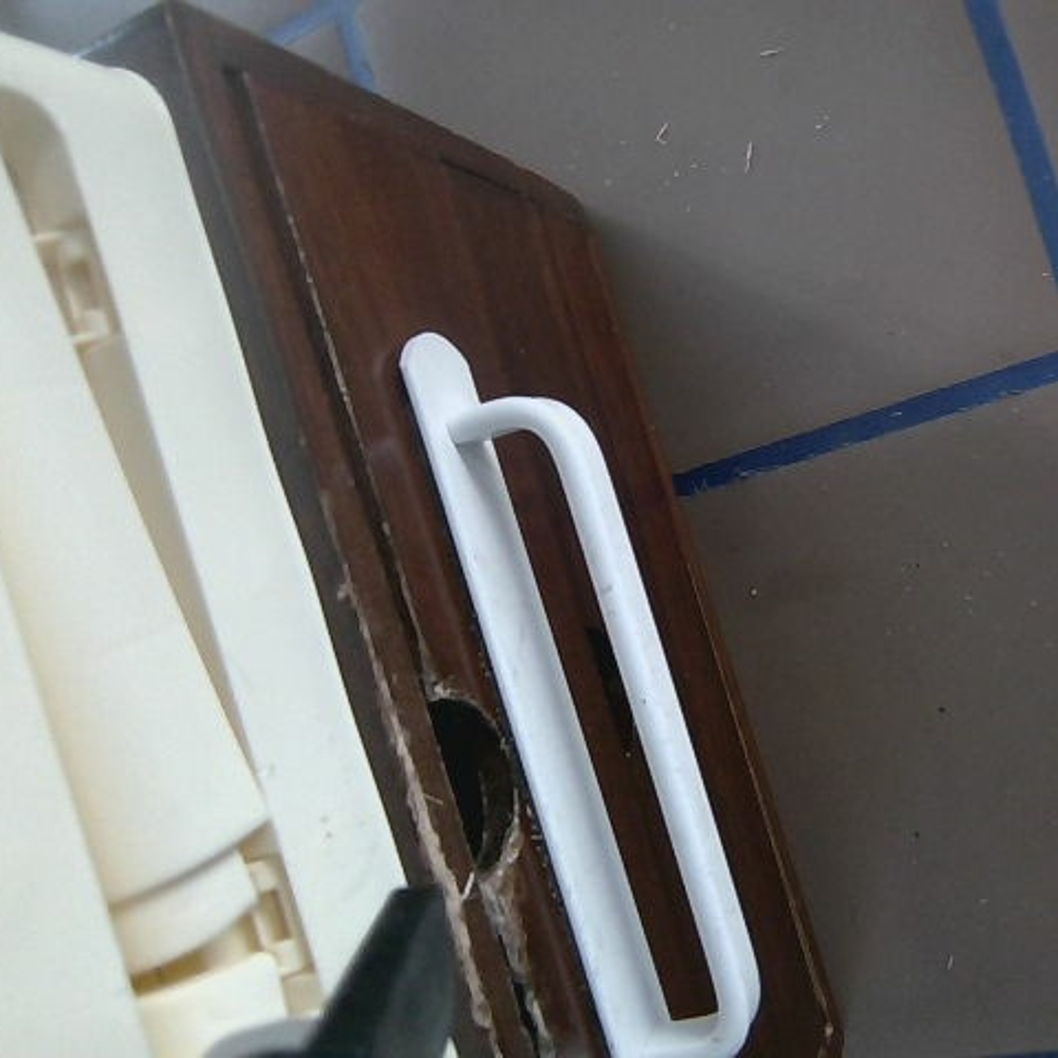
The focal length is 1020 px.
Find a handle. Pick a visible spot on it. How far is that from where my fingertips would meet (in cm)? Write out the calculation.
Where the fingertips would meet: pixel (753, 901), depth ≈ 16.0 cm
Handle: pixel (459, 428), depth ≈ 23.9 cm
Ahead = object depth - fingertip depth = 23.9 - 16.0 = 7.9 cm
Right of the fingertips ≈ -6.3 cm
Down from the fingertips ≈ -8.2 cm
Straight-line distance = sqrt(ahead^2 + right^2 + down^2) = sqrt(7.9^2 + (-6.3)^2 + (-8.2)^2) = 13.0 cm
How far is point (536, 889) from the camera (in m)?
0.228
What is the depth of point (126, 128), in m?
0.190
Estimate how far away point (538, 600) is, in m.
0.259
